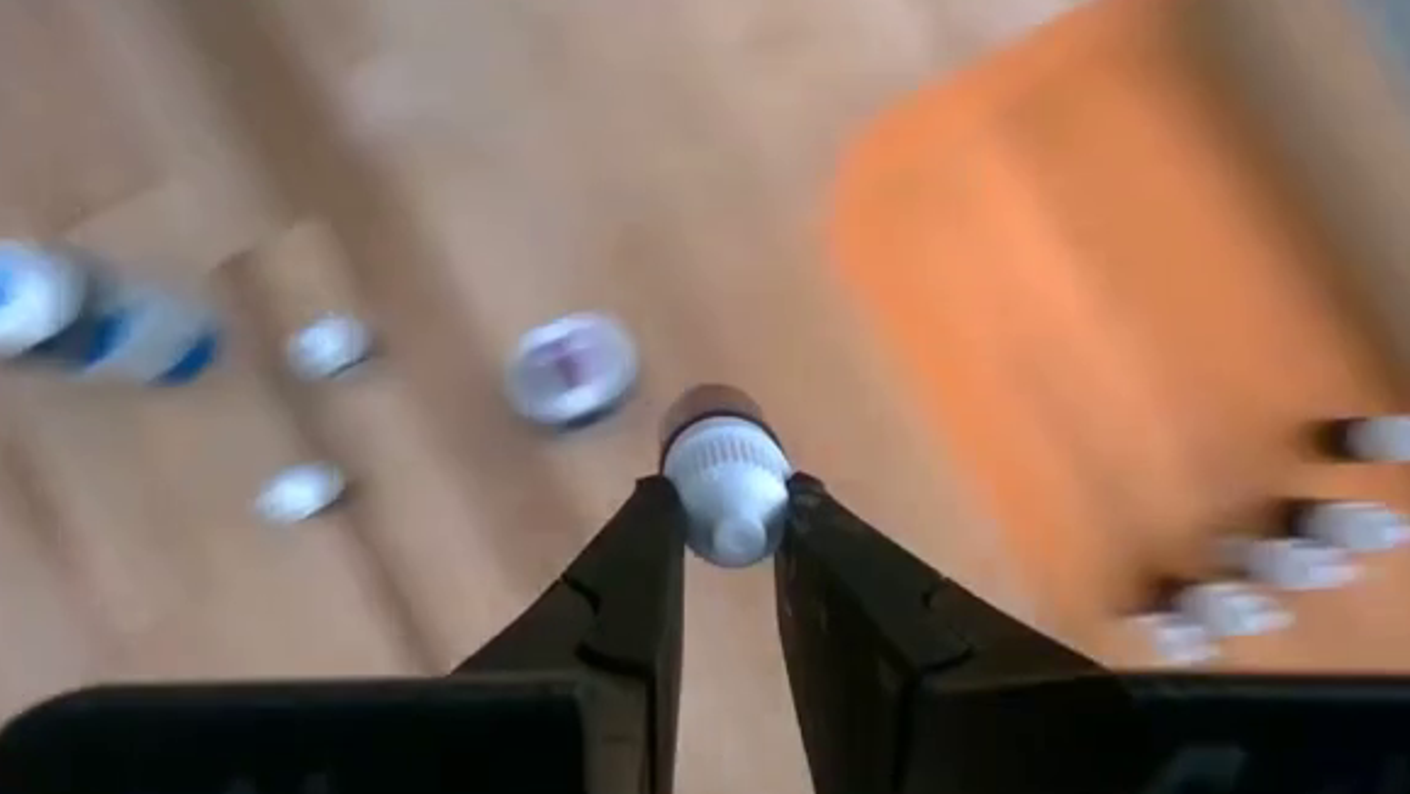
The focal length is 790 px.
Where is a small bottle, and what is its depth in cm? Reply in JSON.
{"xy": [20, 303], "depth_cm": 21.2}
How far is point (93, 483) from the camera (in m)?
0.297
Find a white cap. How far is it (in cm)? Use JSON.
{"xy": [724, 466], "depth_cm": 10.4}
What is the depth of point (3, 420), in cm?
29.7
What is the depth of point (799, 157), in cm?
32.2
